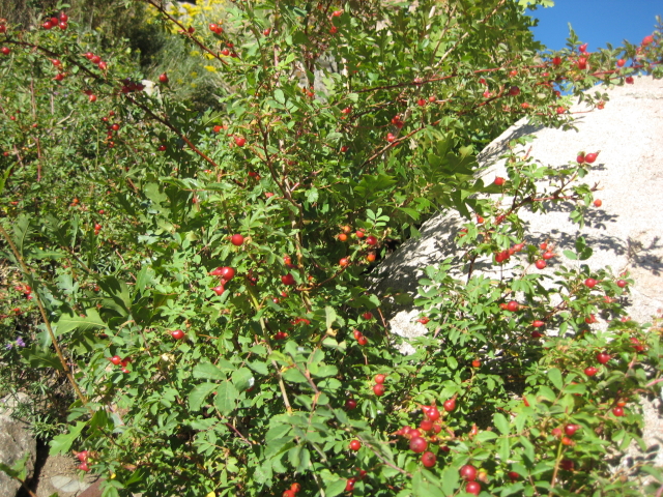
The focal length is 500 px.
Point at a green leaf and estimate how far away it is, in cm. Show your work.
Position in the image: (80, 322)
Edges: (57, 326), (102, 319)
Apparent span = sqrt((102 - 57)**2 + (326 - 319)**2) = 46 px
Physical span ~ 8.0 cm
Distance = focal length * physical span / apparent span = 500 * 8.0 / 46 = 87.0 cm
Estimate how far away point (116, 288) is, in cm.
87.8
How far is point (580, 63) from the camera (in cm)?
120.6
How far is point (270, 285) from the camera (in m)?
1.044
